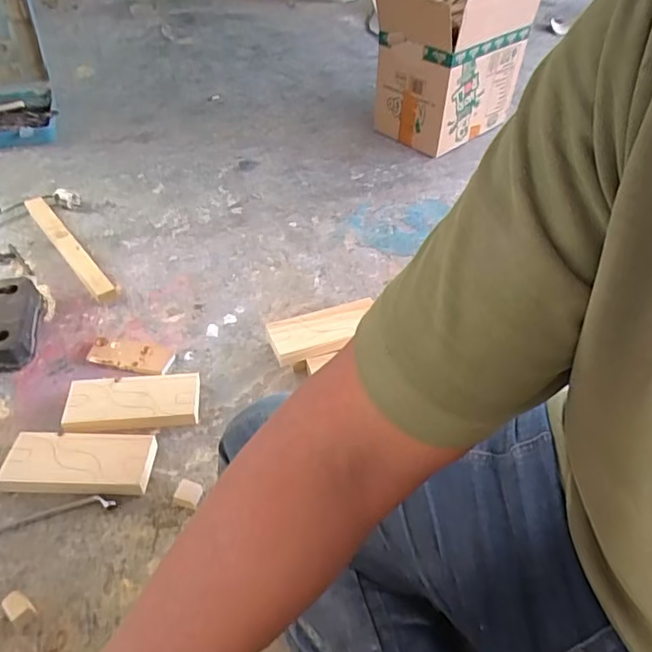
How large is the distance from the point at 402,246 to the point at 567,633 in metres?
0.743

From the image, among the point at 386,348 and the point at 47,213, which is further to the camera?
the point at 47,213

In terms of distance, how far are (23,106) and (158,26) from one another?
2.735ft

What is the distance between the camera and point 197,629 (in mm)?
305

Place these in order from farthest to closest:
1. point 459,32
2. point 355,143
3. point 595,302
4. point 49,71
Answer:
point 49,71
point 355,143
point 459,32
point 595,302

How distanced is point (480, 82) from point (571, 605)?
1027mm

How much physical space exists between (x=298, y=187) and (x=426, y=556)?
900 mm

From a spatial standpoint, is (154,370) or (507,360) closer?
(507,360)

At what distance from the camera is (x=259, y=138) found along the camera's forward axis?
1325 millimetres

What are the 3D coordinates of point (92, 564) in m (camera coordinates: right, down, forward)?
(-0.268, 0.274, 0.618)

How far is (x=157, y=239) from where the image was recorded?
106.0 centimetres

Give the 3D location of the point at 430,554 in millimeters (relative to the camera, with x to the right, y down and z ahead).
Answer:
(84, 184, 434)

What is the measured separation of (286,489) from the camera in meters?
0.301

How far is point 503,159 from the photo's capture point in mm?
237

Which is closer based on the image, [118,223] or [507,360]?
[507,360]

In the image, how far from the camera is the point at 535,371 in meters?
0.248

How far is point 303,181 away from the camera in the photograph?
1.184 metres

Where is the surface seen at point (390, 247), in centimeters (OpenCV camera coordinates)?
(12.1, -14.8, 101.6)

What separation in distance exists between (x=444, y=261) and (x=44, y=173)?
1.234 meters

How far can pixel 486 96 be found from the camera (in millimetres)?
1162

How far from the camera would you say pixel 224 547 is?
0.985ft

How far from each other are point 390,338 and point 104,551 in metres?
0.527

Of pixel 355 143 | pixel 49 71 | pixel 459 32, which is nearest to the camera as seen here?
pixel 459 32
